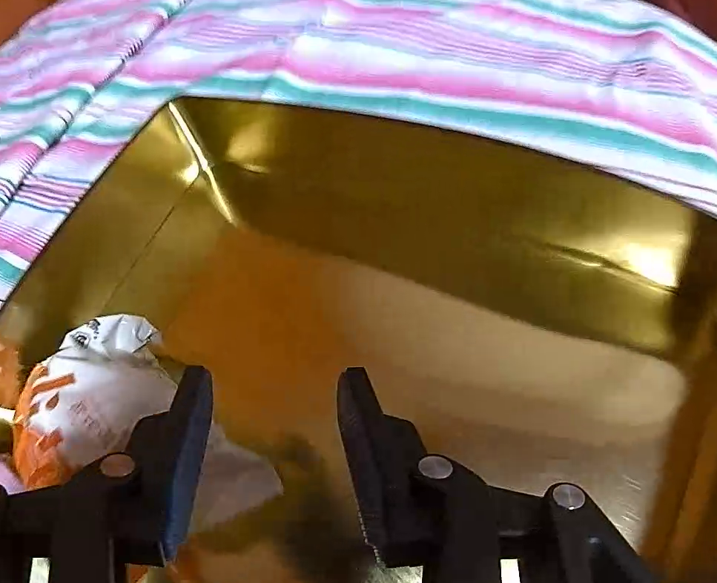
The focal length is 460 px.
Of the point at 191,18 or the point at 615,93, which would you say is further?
the point at 191,18

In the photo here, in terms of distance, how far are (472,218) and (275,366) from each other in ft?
0.33

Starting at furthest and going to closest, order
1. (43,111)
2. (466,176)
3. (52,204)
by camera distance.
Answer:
(43,111) → (52,204) → (466,176)

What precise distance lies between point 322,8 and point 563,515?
13.34 inches

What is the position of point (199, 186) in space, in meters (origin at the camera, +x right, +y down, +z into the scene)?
(-0.083, -0.055, 0.226)

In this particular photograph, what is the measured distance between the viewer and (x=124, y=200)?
189 millimetres

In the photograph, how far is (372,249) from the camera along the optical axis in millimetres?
196

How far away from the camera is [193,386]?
10.6 cm

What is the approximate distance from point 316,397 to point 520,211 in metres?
0.11

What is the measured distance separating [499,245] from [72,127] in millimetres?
316

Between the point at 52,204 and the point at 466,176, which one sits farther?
the point at 52,204

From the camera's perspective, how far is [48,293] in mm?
164

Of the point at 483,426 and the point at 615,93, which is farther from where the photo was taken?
the point at 615,93

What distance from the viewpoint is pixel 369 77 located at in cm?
24.8

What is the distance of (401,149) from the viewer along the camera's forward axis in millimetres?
173

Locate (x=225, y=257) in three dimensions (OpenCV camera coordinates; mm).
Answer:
(-61, -15, 204)

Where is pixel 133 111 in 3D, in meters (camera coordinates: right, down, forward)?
(-0.158, -0.130, 0.281)

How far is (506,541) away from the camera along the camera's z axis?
2.61 inches

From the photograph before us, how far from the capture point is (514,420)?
15.5 cm

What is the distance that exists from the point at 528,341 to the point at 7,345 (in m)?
0.21

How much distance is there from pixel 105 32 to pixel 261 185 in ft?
1.04

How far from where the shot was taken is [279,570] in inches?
5.46

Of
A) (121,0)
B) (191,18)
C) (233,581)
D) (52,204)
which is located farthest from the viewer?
(121,0)
